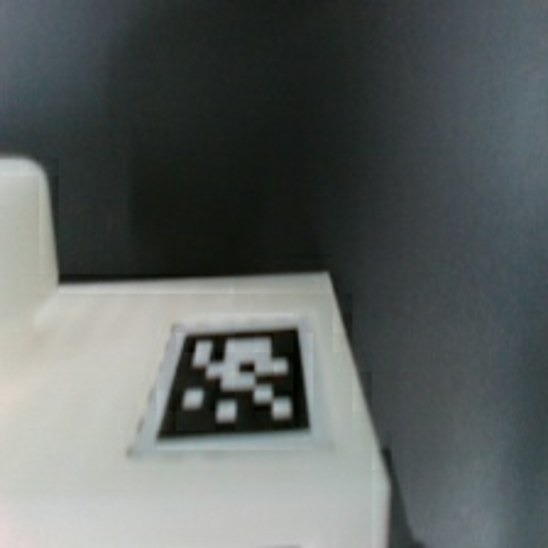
I need to know: is the surface at (x=311, y=25) over 4 cm from the camera?
A. Yes
B. No
A.
How far away from the viewer does the surface at (x=143, y=258) sit?
A. 13 cm
B. 8 cm
C. 21 cm
B.
Tell me how far into the scene the surface at (x=512, y=248) sits, measured from the camera.
A. 18 cm
B. 8 cm
B.
Camera distance of the surface at (x=495, y=42)?
A. 8 cm
B. 5 cm
A.
Camera distance of the surface at (x=145, y=81)?
A. 8 cm
B. 2 cm
C. 3 cm
D. 17 cm
A.
